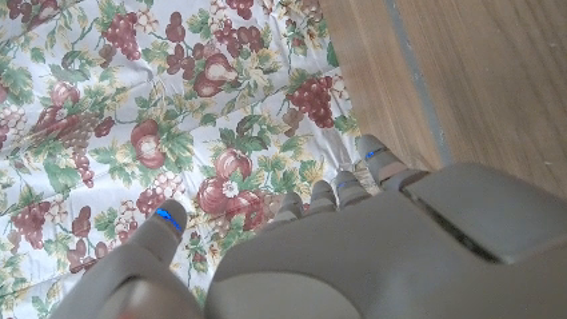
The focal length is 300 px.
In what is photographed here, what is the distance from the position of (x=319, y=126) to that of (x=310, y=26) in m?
0.17

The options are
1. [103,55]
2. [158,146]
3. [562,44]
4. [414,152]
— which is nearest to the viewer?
[562,44]

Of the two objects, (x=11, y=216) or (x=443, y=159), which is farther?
(x=11, y=216)

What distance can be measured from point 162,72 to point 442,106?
512mm

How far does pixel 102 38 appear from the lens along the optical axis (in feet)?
1.85

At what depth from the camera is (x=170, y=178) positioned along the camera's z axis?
1.737 feet

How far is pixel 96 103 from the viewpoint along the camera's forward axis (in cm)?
57.2

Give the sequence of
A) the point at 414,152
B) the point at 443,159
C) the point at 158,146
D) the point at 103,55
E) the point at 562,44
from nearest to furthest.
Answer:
the point at 562,44 < the point at 443,159 < the point at 414,152 < the point at 158,146 < the point at 103,55

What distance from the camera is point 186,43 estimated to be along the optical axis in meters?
0.57

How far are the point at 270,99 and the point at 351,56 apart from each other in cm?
15.2

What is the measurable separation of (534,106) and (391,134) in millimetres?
209

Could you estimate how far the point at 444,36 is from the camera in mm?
200

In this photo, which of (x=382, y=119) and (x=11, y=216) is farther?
(x=11, y=216)

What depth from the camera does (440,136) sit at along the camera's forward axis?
0.25 metres

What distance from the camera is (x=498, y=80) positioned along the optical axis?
6.55 inches

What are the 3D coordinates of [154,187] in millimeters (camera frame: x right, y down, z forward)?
(-247, 48, 538)

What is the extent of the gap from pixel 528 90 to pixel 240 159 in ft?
1.33

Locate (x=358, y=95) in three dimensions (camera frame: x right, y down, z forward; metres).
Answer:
(0.108, -0.089, 0.453)

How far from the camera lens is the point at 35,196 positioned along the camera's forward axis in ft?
1.81

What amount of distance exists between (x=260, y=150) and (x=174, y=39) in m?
0.28

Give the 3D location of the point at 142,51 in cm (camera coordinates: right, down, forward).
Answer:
(-29.4, -20.6, 57.0)

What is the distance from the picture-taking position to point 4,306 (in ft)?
1.74

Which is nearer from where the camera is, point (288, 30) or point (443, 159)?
point (443, 159)
